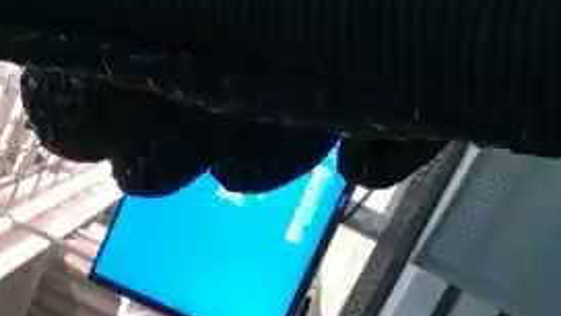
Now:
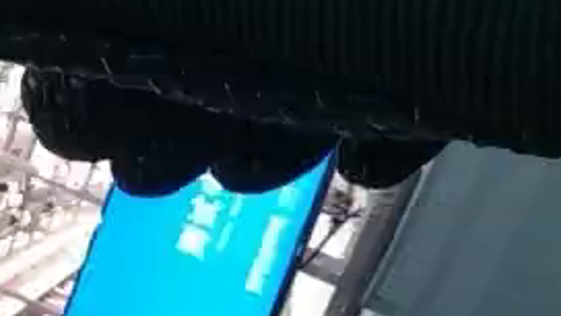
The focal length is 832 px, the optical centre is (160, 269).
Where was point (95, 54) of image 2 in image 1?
on the gripper
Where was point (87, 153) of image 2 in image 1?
on the gripper
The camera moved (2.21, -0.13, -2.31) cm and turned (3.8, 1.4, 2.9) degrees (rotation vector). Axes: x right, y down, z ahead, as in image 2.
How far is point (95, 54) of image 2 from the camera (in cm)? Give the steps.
Same point in image 1: it moves with the camera, so can't triangulate
Estimated depth ~ 7.4 cm
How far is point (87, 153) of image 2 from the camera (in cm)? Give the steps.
Same point in image 1: it moves with the camera, so can't triangulate
Estimated depth ~ 10.4 cm
